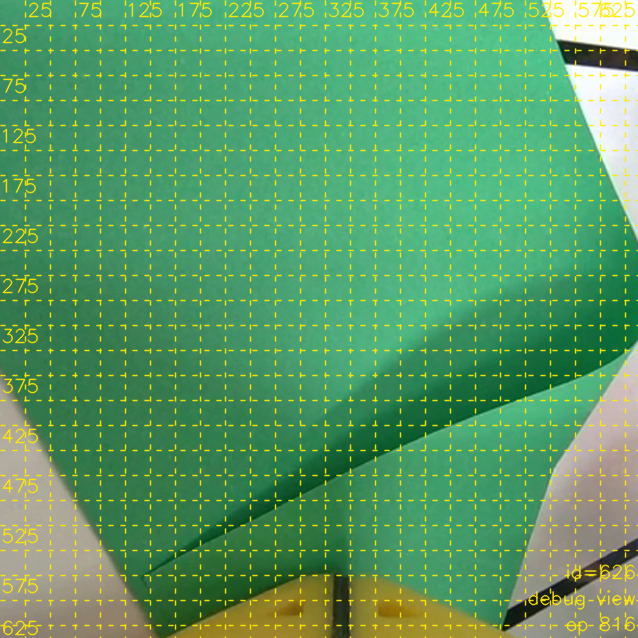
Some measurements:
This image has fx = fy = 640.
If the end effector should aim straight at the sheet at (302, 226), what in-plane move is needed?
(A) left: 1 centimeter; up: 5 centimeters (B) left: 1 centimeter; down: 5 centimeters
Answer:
(A) left: 1 centimeter; up: 5 centimeters
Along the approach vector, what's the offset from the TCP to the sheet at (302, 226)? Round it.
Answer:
2 centimeters
